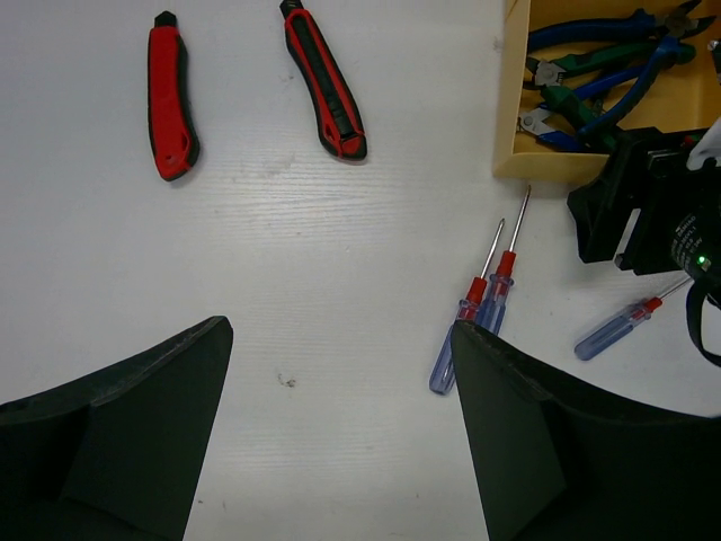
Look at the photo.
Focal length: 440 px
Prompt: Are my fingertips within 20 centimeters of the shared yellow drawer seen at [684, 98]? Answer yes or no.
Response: no

